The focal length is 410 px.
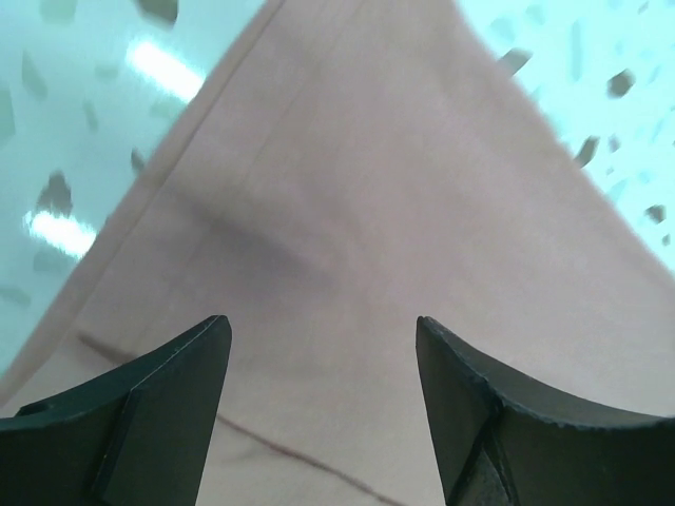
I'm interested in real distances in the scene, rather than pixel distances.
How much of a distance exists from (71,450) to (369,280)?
16.0cm

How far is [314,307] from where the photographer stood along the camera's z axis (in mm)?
204

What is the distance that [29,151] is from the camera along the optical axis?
0.154m

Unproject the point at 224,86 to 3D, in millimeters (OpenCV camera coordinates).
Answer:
(-50, -71, 170)

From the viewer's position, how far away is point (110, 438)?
2.80 inches

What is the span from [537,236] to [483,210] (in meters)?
0.043

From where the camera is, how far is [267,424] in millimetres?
210

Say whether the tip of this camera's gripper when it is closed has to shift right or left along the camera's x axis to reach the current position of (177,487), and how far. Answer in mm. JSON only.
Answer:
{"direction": "left", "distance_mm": 33}

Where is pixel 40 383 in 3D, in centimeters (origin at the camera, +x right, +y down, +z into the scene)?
(-12.8, 5.4, 17.1)

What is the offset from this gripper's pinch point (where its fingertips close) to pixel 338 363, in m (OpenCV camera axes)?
(0.005, 0.031, 0.067)

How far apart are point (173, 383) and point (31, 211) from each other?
0.112 m

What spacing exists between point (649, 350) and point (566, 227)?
132 millimetres

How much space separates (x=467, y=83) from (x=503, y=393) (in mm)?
172

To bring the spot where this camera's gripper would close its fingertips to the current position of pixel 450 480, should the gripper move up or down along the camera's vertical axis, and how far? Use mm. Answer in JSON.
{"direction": "down", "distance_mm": 33}

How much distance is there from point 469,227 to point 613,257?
115 millimetres

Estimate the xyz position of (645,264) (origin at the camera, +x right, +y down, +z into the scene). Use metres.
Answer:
(0.205, 0.005, 0.276)

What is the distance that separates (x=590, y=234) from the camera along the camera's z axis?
254 millimetres

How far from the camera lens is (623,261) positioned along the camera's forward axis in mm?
269

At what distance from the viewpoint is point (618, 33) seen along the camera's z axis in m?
0.229

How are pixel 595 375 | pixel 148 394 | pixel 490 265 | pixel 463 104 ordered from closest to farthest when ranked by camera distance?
pixel 148 394, pixel 463 104, pixel 490 265, pixel 595 375

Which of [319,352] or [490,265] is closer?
[319,352]

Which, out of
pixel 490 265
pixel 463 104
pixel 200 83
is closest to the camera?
pixel 200 83

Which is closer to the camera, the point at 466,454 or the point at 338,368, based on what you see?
the point at 466,454

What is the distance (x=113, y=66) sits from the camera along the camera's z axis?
157 millimetres

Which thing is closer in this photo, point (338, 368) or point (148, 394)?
point (148, 394)

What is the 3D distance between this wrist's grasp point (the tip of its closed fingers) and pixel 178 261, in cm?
7.5

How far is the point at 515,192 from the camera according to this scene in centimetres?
22.9
